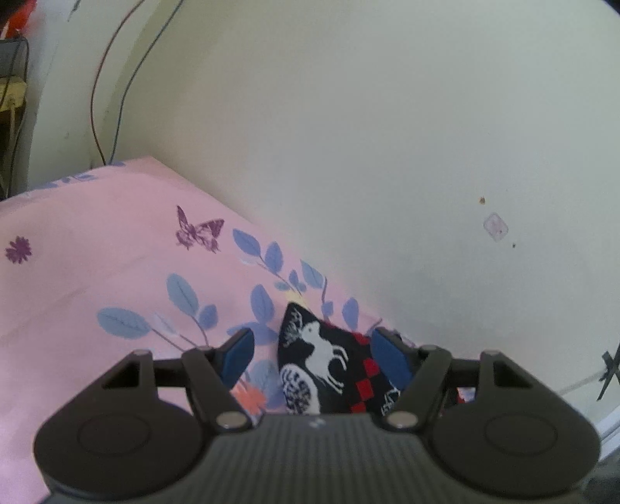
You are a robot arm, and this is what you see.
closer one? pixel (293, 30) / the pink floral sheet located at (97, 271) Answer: pink floral sheet located at (97, 271)
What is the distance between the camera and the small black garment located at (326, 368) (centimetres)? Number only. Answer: 24.1
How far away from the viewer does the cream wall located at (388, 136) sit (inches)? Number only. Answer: 11.0
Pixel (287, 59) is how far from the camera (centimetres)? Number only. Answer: 25.6
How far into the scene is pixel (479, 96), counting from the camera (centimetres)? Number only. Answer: 23.8
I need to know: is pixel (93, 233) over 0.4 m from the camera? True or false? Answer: false
